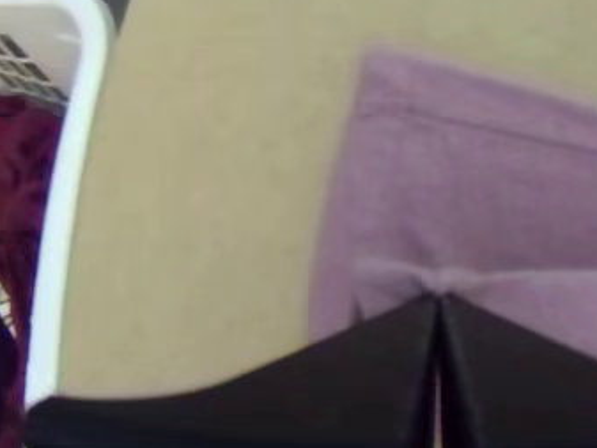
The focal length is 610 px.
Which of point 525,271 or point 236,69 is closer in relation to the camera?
point 525,271

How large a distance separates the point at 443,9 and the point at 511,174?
0.09 m

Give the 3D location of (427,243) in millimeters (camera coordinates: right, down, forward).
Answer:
(59, 9, 278)

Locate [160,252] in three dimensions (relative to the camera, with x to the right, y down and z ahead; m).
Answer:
(-0.070, 0.015, 0.301)

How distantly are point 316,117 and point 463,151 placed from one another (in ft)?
0.24

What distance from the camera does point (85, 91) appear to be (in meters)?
0.32

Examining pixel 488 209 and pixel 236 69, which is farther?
pixel 236 69

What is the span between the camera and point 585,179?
26.7 cm

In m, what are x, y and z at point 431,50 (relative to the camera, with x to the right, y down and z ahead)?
(0.064, -0.086, 0.288)

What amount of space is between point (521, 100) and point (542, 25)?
1.72 inches

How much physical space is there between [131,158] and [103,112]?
0.03m

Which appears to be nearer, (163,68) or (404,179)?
(404,179)

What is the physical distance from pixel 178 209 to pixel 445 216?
5.14 inches

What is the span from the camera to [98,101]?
0.32 m

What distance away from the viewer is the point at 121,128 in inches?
12.35

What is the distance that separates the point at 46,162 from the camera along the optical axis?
0.47 meters

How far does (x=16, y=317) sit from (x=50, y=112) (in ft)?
0.56

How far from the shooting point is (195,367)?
29.1 centimetres

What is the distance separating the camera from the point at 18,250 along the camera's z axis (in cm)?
46.4

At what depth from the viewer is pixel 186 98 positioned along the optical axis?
1.012 feet

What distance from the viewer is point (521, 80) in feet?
0.91
